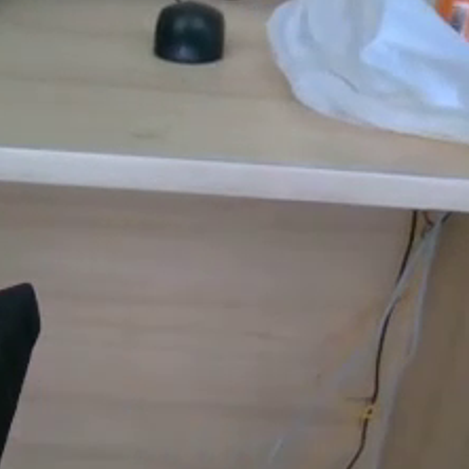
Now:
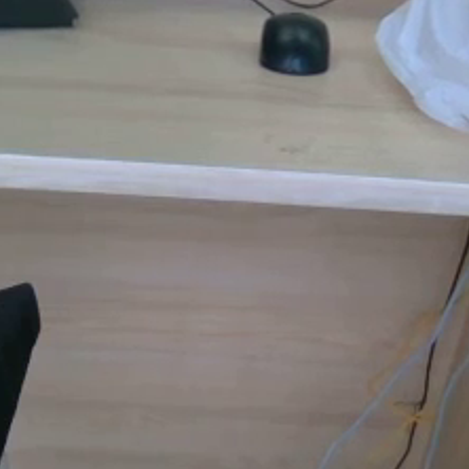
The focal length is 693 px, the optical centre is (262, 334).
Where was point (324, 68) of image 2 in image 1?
[216, 57]
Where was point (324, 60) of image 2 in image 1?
[217, 49]
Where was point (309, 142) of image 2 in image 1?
[169, 128]
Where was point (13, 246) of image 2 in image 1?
out of view
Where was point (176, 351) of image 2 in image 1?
[124, 344]
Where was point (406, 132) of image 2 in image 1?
[276, 118]
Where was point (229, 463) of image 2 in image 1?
[183, 457]
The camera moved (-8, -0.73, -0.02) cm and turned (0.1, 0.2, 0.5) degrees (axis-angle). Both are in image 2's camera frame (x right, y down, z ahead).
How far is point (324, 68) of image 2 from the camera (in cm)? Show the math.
Same point in image 1: (216, 57)
Lens distortion: small
With the camera's turn undone = (216, 57) rotated by (-0.1, -0.2, -0.5) degrees = (211, 59)
Parallax in x = 211 - 324 = -113 px
Pixels from centre = 211 - 262 = -51 px
Depth = (focal length * move right - pixels from centre * move ahead) / parallax = (693 * (-8) - (-51) * (-0.02)) / (-113) = (-5544 - 1.02) / (-113) = -5545.02 / (-113) = 49.1 cm
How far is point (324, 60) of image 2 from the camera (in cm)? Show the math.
Same point in image 1: (217, 49)
Lens distortion: small
With the camera's turn undone = (217, 49) rotated by (-0.1, -0.2, -0.5) degrees = (212, 51)
Parallax in x = 212 - 324 = -112 px
Pixels from centre = 212 - 262 = -50 px
Depth = (focal length * move right - pixels from centre * move ahead) / parallax = (693 * (-8) - (-50) * (-0.02)) / (-112) = (-5544 - 1) / (-112) = -5545 / (-112) = 49.5 cm
